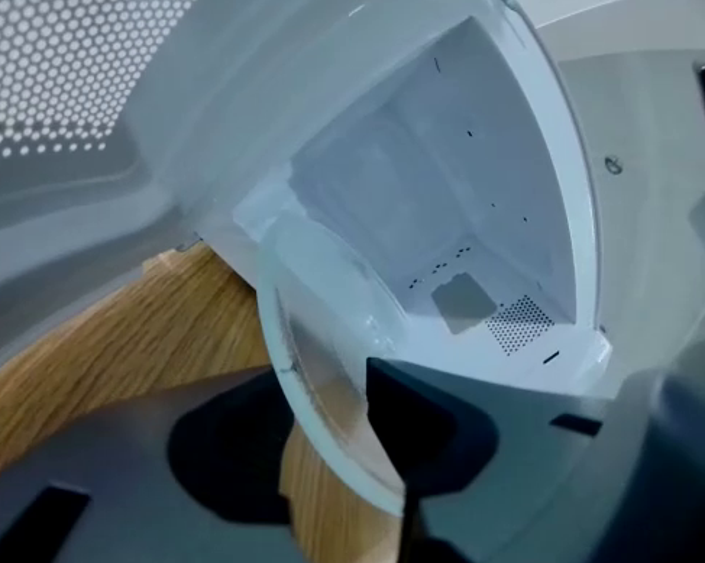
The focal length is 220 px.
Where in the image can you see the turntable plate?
(311,330)

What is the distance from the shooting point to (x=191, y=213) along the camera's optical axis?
79mm

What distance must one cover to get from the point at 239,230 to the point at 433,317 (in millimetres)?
284

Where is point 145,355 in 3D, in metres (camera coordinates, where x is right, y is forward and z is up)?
(-0.090, 0.071, -0.036)

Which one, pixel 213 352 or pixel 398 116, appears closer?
pixel 213 352

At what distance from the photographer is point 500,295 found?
0.844 ft

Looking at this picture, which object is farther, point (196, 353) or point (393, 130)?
point (393, 130)

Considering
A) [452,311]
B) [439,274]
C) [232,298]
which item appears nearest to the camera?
[232,298]

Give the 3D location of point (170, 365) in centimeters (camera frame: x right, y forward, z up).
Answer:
(-8.3, 8.0, -4.2)

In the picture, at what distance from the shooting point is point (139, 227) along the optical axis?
5.3cm

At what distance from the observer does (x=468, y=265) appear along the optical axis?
0.330 meters

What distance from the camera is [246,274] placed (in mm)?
127

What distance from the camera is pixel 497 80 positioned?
82 mm

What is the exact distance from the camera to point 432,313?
32.1 centimetres

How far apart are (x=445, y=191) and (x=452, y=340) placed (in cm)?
22.1

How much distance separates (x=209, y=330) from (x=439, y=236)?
36.5 cm

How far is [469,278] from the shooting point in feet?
1.023

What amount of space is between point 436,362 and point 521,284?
0.470 ft
